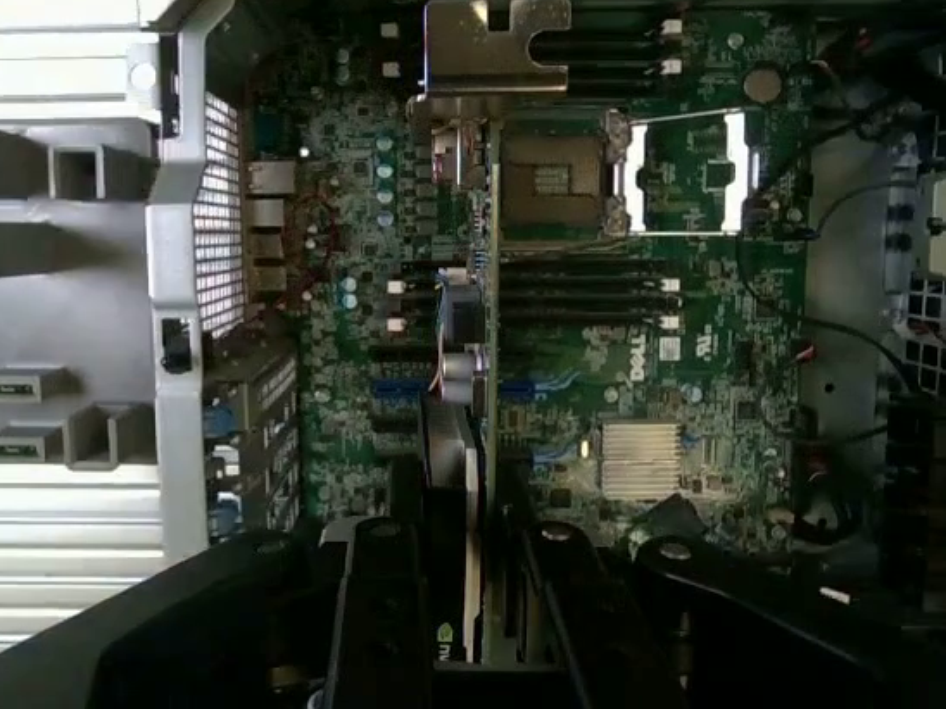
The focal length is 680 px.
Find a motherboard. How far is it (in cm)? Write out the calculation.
Pixel: (651, 380)
Edge pixels: (257, 269), (803, 281)
Span in pixels = √((803 - 257)² + (281 - 269)²) = 546 px
True span ≈ 30.0 cm
Depth = focal length × true span / span in pixels = 680 × 30.0 / 546 = 37.4 cm
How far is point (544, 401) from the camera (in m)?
0.387
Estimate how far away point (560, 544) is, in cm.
10.7
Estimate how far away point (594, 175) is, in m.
0.370
